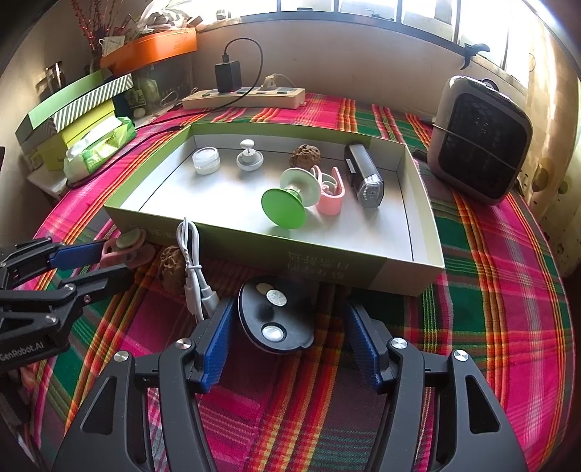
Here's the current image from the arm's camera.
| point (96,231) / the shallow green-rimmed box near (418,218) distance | 291 mm. |
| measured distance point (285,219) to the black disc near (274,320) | 73 mm. |
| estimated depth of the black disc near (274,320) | 101 mm. |
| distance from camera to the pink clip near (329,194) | 156 mm. |
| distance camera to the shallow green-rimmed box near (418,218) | 145 mm. |
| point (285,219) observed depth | 152 mm. |
